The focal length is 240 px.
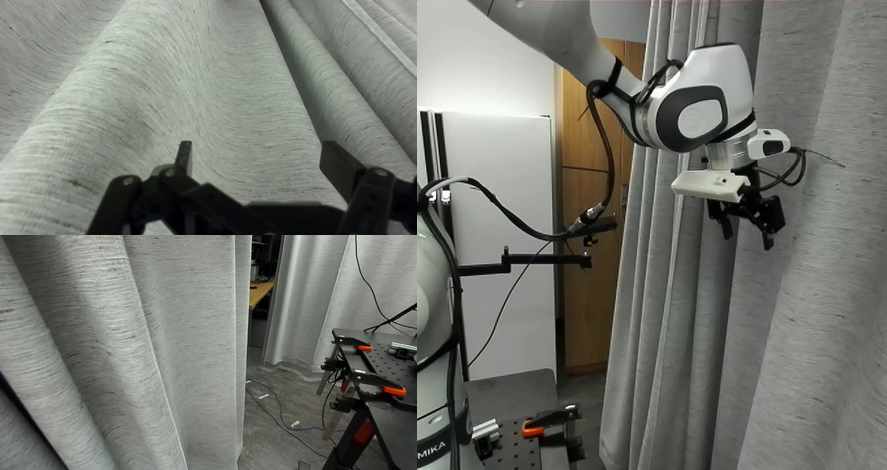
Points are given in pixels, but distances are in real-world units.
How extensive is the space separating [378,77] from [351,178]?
14.60 inches

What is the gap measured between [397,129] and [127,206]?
422mm

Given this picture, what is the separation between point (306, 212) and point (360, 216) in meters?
0.018

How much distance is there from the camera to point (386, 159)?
1.060 ft

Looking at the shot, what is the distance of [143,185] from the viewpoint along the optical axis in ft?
0.368

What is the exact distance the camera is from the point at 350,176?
12.7 cm

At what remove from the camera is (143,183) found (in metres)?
0.114

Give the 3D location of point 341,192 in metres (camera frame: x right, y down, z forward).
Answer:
(0.074, 0.042, 0.134)

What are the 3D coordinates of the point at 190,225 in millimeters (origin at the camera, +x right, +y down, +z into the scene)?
(-8, 44, 98)

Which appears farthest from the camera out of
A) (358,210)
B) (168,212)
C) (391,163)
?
(391,163)

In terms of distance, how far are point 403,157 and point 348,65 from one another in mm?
231

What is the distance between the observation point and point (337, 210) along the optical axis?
0.093 m

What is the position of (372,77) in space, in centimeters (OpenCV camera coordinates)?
(28.9, -7.0, 42.3)

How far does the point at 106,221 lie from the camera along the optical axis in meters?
0.085

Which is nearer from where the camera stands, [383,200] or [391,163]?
[383,200]

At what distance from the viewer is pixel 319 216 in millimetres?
89

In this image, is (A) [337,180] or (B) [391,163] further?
(B) [391,163]

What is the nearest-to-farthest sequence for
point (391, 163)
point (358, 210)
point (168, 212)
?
point (358, 210)
point (168, 212)
point (391, 163)

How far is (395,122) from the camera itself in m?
0.371

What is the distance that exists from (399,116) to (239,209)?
39.7 cm

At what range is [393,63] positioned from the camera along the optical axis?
1.272 ft

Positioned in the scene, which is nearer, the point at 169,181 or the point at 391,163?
the point at 169,181
